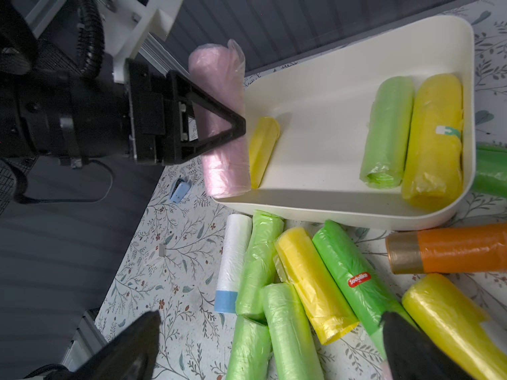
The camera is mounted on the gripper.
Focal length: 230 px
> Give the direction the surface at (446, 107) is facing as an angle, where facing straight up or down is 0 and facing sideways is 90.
14 deg
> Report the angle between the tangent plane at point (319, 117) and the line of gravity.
90 deg
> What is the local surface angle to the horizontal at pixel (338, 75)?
89 deg
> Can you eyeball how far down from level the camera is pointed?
44 deg
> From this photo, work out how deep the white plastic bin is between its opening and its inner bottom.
7.5 cm
